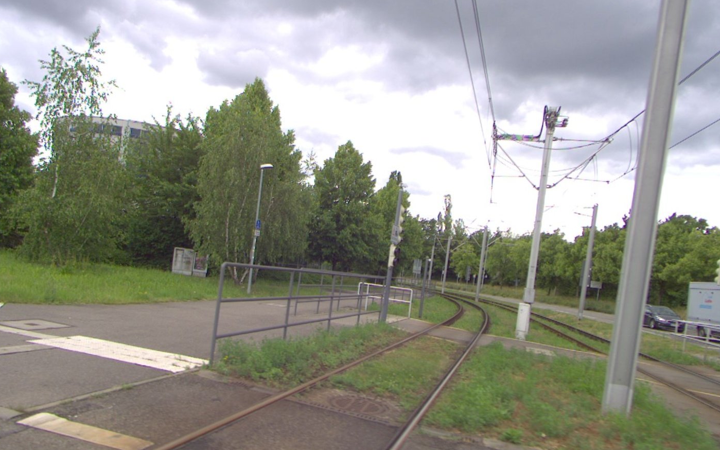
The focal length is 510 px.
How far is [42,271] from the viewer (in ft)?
46.6

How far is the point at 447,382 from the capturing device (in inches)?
325

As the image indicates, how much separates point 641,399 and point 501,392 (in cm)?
228

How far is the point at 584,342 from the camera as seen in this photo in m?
20.8

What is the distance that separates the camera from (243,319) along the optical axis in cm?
1214

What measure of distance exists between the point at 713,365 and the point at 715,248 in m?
39.5

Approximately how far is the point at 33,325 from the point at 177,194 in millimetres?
22586

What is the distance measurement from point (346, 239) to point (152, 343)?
29.5m

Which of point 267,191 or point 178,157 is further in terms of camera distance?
point 178,157

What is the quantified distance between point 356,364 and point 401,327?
7238 mm

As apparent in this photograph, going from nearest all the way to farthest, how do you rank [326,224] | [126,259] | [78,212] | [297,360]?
1. [297,360]
2. [78,212]
3. [126,259]
4. [326,224]

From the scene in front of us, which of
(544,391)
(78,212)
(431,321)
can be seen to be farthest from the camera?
(431,321)

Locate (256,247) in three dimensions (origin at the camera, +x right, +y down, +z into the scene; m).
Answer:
(-4.35, 0.93, 21.09)

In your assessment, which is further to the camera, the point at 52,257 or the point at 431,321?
the point at 431,321

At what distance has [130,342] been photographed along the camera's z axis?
761 centimetres

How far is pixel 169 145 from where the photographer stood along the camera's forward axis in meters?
30.0

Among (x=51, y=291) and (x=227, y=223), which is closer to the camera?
(x=51, y=291)

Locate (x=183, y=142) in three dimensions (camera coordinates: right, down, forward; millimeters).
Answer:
(-10010, -4482, 28815)

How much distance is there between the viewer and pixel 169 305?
13055mm

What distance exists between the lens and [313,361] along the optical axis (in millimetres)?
7853

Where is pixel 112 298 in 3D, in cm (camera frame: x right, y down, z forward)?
(-603, 171, 1197)

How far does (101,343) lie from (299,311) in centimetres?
901

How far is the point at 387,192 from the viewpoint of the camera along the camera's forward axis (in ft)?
158
